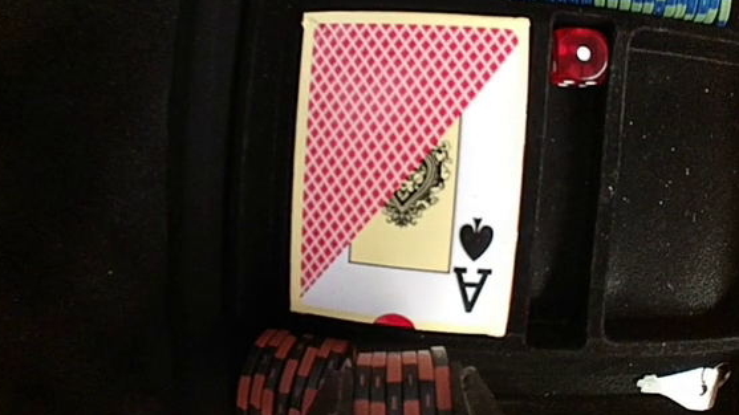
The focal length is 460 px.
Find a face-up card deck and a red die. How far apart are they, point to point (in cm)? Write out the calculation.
Face-up card deck: pixel (411, 113), depth ≈ 12.4 cm
Red die: pixel (580, 52), depth ≈ 12.2 cm
Difference across the image ≈ 5.2 cm
Depth difference = 12.4 - 12.2 = 0.2 cm
Distance = √(difference across the image² + depth difference²) = √(5.2² + 0.2²) = 5.2 cm
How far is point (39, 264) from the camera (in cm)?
8.5
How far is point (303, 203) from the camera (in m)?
0.129
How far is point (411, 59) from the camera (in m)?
0.124
